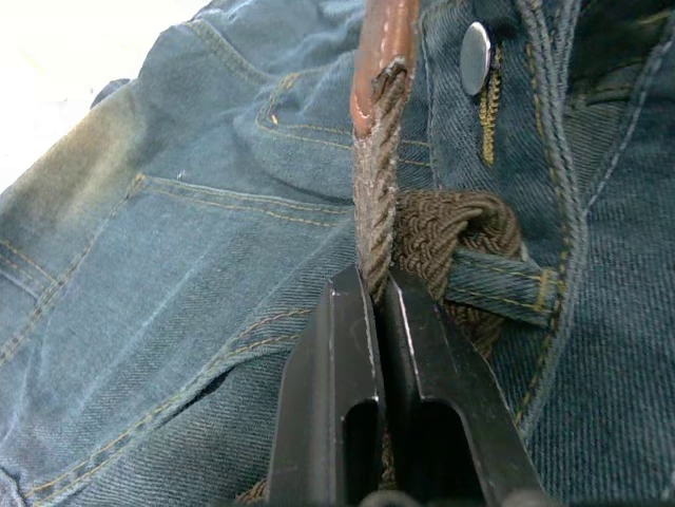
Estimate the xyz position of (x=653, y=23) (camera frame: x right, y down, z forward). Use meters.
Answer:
(0.087, -0.060, 0.113)

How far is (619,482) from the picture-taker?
0.08m

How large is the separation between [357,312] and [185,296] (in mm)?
108

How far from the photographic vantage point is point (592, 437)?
0.277 feet

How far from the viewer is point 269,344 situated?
0.386 ft

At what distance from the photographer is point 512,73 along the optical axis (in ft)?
0.37

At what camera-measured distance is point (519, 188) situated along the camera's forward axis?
109mm

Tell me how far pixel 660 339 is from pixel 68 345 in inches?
8.29

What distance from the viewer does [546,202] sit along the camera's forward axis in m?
0.10

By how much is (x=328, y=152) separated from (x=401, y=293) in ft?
0.33

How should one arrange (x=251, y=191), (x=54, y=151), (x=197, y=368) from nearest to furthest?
(x=197, y=368) → (x=251, y=191) → (x=54, y=151)

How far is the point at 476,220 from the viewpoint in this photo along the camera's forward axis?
0.341 feet

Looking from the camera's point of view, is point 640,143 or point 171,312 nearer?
point 640,143

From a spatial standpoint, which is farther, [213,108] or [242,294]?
[213,108]

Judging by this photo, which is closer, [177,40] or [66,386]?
[66,386]

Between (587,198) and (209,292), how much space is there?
0.406ft

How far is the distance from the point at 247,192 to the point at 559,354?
5.19 inches

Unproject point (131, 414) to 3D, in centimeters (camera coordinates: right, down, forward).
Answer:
(-6.6, 5.4, 13.8)

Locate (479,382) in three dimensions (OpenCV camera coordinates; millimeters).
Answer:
(22, 20, 62)

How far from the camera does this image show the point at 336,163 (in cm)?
15.8

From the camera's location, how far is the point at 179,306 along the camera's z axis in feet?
0.52

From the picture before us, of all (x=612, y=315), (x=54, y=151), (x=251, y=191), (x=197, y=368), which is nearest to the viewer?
(x=612, y=315)
